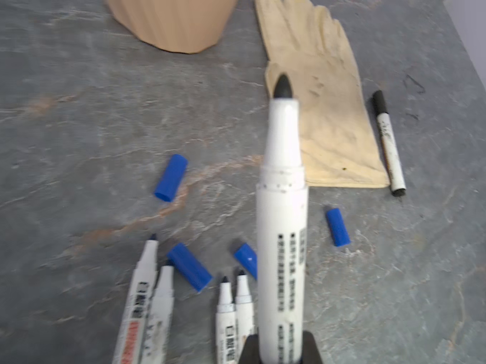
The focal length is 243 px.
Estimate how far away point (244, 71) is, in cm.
25.6
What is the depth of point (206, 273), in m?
0.175
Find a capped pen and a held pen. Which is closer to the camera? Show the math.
Capped pen: at (389, 149), depth ≈ 29.2 cm
Held pen: at (282, 230), depth ≈ 6.1 cm
Depths: 6.1 < 29.2
Closer: held pen
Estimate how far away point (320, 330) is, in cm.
20.6
